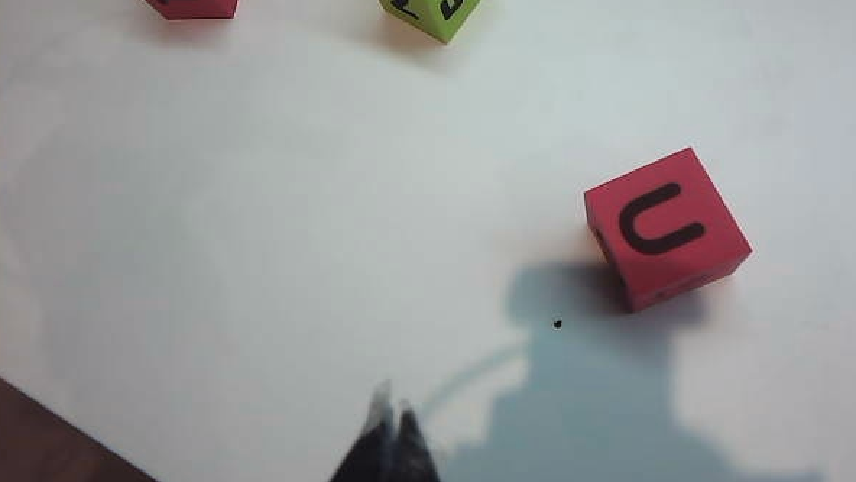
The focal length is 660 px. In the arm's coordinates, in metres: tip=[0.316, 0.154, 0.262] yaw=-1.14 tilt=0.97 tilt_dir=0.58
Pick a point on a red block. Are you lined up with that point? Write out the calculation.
Red block: pixel (660, 220)
Where the gripper would land if it went straight down: (548, 445)
Error right in the image ≈ 0.055 m
Error up in the image ≈ 0.086 m
Image right, in the arm's axes = (cos(yaw), sin(yaw)) = (cos(-1.14), sin(-1.14)) = (0.418, -0.909)
Image up, in the arm's axes = (-sin(yaw), cos(yaw)) = (0.909, 0.418)
Move = error right · image right + error up · image up = 0.055 · (0.418, -0.909) + 0.086 · (0.909, 0.418) = (0.101, -0.014) m
Goal = tip + move = (0.316, 0.154) + (0.101, -0.014) = (0.417, 0.140) m
Length of the move = √(0.101² + (-0.014)²) = 0.102 m
Lined up (within 0.02 m)? 0.102 ≥ 0.02, so no
